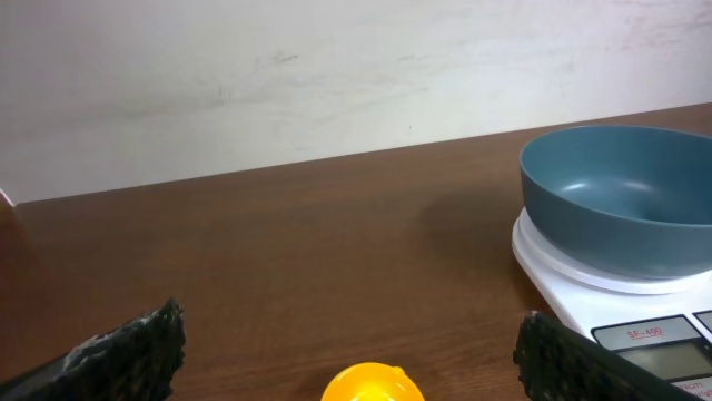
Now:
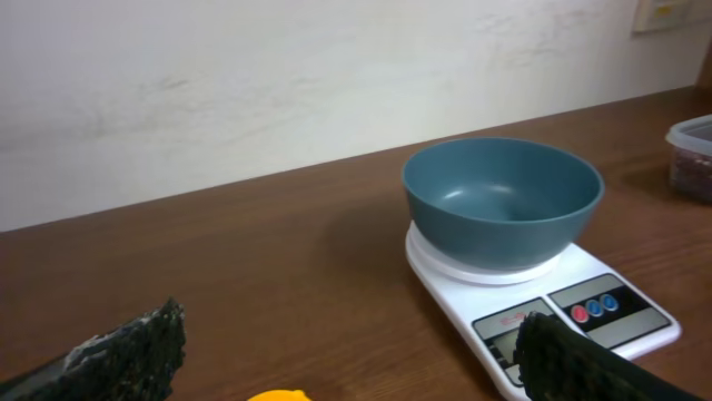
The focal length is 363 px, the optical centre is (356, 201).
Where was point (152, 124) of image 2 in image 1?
[264, 96]
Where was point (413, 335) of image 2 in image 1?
[517, 332]
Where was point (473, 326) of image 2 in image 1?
[592, 334]
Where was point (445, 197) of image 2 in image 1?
[568, 188]
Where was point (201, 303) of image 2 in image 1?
[301, 268]
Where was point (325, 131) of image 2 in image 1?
[426, 111]
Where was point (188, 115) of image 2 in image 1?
[296, 89]
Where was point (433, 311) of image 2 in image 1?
[541, 310]
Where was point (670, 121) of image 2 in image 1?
out of view
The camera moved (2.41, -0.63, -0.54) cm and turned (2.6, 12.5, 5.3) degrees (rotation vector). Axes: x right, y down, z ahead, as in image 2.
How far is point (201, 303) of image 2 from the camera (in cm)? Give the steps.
In image 1: (301, 268)
Lens distortion: small
Without the rotation = (301, 268) rotated by (-2.6, -12.5, -5.3) degrees = (223, 299)
Disparity in x = 223 - 201 = 22 px
Pixels from centre = 223 - 356 = -133 px
Depth = (focal length * move right - pixels from centre * move ahead) / disparity = (363 * 2.41 - (-133) * (-0.54)) / 22 = (874.83 - 71.82) / 22 = 803.01 / 22 = 36.5 cm
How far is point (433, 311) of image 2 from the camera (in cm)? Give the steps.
In image 1: (541, 310)
Lens distortion: small
Without the rotation = (541, 310) rotated by (-2.6, -12.5, -5.3) degrees = (461, 305)
Disparity in x = 461 - 433 = 28 px
Pixels from centre = 461 - 356 = 105 px
Depth = (focal length * move right - pixels from centre * move ahead) / disparity = (363 * 2.41 - 105 * (-0.54)) / 28 = (874.83 - (-56.7)) / 28 = 931.53 / 28 = 33.3 cm
